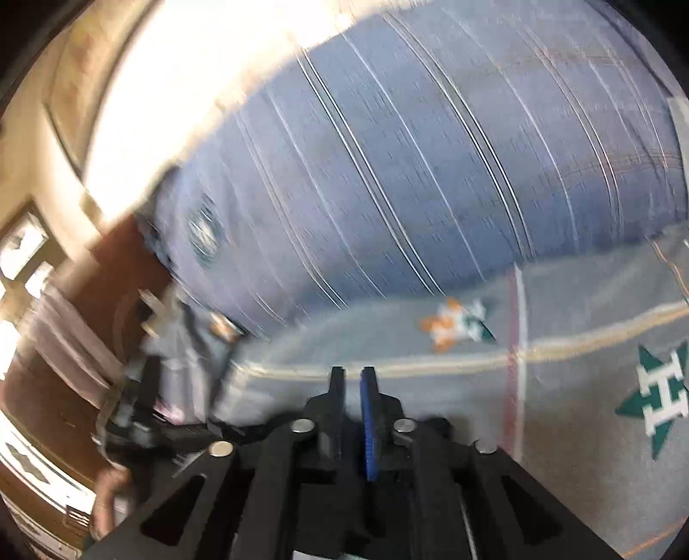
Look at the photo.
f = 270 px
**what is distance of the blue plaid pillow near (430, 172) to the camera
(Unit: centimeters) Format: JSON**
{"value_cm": 29.1}

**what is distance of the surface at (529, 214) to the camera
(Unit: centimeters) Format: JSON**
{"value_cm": 25.8}

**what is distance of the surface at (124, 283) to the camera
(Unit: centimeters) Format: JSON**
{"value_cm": 55.9}

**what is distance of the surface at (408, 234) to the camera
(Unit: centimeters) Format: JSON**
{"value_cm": 34.1}

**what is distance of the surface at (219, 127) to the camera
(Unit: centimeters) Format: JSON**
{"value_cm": 39.8}

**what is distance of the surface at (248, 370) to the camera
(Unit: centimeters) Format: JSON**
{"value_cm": 47.9}

